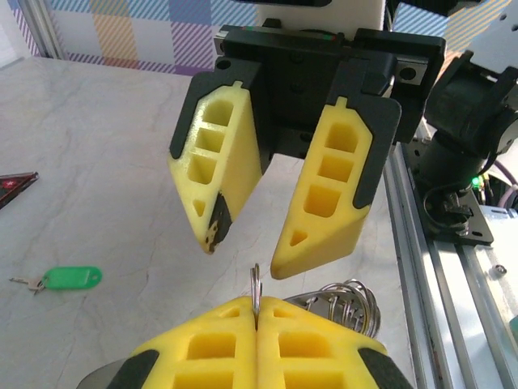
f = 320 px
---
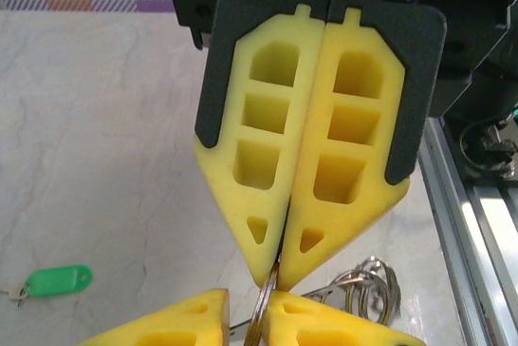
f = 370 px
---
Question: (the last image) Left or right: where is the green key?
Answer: Left

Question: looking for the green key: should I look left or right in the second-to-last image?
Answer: Left

